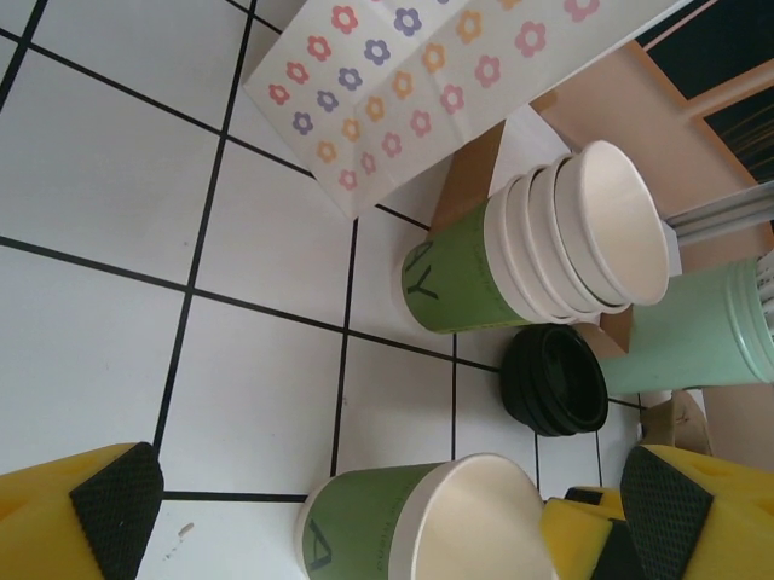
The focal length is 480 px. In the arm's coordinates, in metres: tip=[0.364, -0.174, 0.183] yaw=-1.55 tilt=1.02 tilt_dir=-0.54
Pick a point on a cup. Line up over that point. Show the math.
Cup: at (363, 533)
Where the gripper would land: (146, 464)
Offset right in the picture ≈ 0.076 m
Offset up in the picture ≈ -0.028 m
Picture right, in the arm's axes = (cos(yaw), sin(yaw)) = (cos(-1.55), sin(-1.55)) = (0.021, -1.000)
Picture up, in the arm's axes = (-sin(yaw), cos(yaw)) = (1.000, 0.021)
Move = offset right × picture right + offset up × picture up = 0.076 × (0.021, -1.000) + (-0.028) × (1.000, 0.021) = (-0.026, -0.077) m
New position = tip + move = (0.364, -0.174) + (-0.026, -0.077) = (0.338, -0.251) m
Length of the move = √((-0.026)² + (-0.077)²) = 0.081 m
Lined up before moving (within 0.02 m)? 0.081 ≥ 0.02, so no
